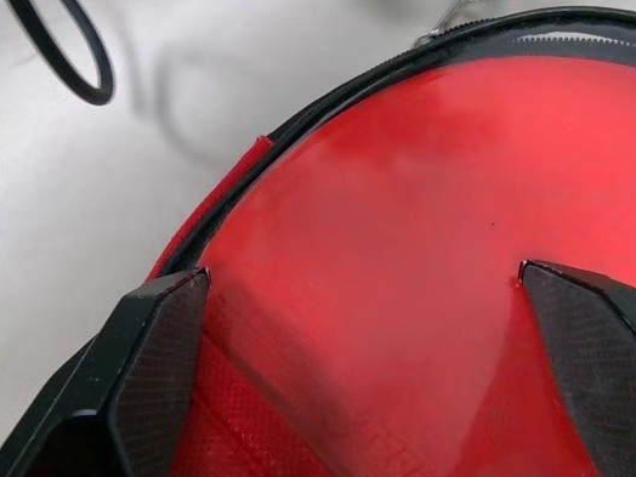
Relative to the camera, the surface at <30, 176> sits at a depth of 14.0 cm.
Between the surface at <595, 359> and the surface at <522, 159>, the one closer to the camera is the surface at <595, 359>.
Of the surface at <22, 265> and the surface at <267, 346>, the lower depth value goes to the surface at <267, 346>.
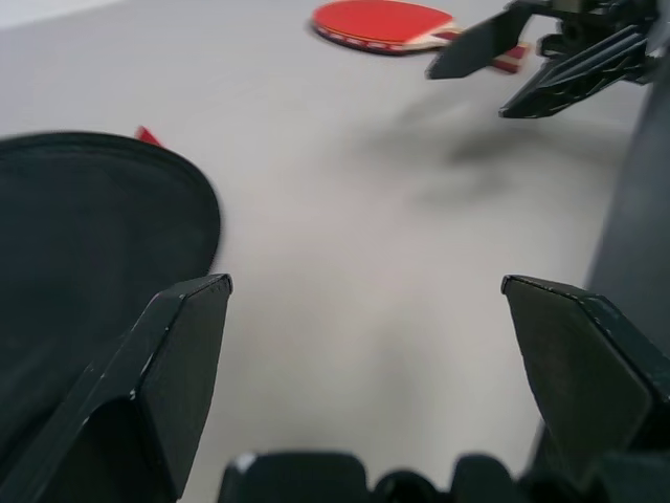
Relative to the camera, the surface at <515, 168> sits at a depth of 29.1 cm.
Between the surface at <527, 292> and the surface at <211, 234>, the one closer to the camera is the surface at <527, 292>.
Of the surface at <407, 156> and the surface at <492, 34>, the lower depth value goes to the surface at <492, 34>.
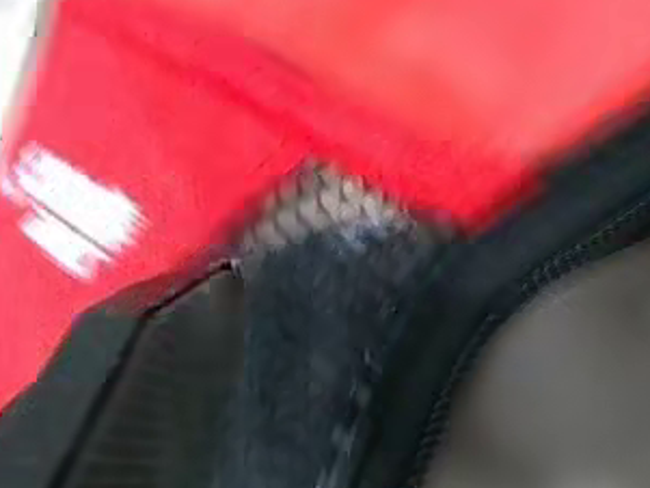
Relative to the camera, the surface at <3, 163> sits at a depth of 16.7 cm.
Between the surface at <420, 87> and the surface at <57, 124>, the one closer to the camera is the surface at <420, 87>.
Of the surface at <59, 355> and the surface at <145, 7>, the lower depth value goes to the surface at <59, 355>.
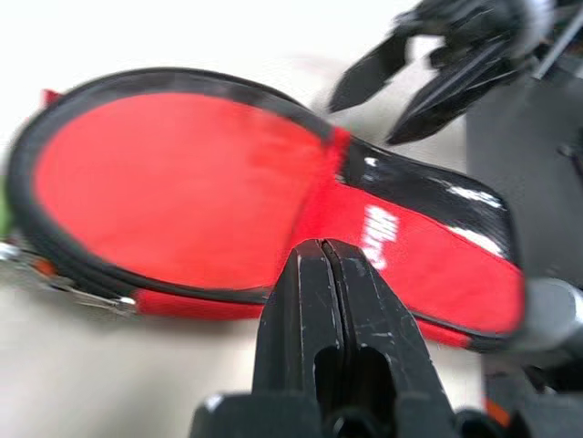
Relative to the camera, the surface at <325, 189> sits at a depth of 18.8 cm.
Between the surface at <234, 99> and the surface at <332, 291>, the one closer to the camera is the surface at <332, 291>.
Of the surface at <301, 246> and the surface at <416, 192>, the lower depth value goes to the surface at <301, 246>.
